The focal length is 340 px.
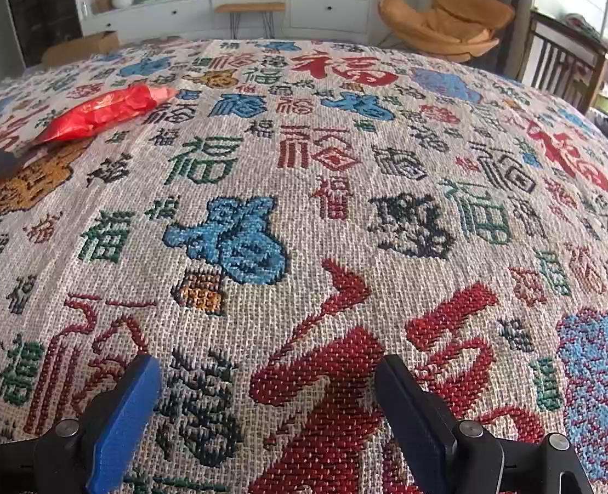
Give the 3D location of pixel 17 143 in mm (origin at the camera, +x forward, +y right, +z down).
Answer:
(223, -263, -105)

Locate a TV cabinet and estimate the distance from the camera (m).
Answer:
[199, 15], 2.050 m

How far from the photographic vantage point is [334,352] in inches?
4.74

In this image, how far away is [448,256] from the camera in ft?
0.519

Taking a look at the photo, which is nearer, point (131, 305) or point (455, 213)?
point (131, 305)

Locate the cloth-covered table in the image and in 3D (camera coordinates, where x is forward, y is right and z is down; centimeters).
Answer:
(322,236), at (16.0, 0.9, -0.5)

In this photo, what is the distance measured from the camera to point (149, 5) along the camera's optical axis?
1.940 m

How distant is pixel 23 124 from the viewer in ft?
0.824

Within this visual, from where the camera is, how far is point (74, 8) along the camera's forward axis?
1830mm

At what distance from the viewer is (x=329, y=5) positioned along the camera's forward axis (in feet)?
6.652

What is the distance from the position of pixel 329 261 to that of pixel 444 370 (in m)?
0.068

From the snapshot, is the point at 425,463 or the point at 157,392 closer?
the point at 425,463

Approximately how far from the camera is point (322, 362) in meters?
0.117

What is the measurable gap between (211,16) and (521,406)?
2767 mm

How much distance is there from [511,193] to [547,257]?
5.5 centimetres

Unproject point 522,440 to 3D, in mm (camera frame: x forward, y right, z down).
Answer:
(97, 90, 72)

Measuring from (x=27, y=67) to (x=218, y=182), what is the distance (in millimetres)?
3616

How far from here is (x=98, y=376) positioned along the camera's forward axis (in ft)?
0.337

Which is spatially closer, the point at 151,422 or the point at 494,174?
the point at 151,422
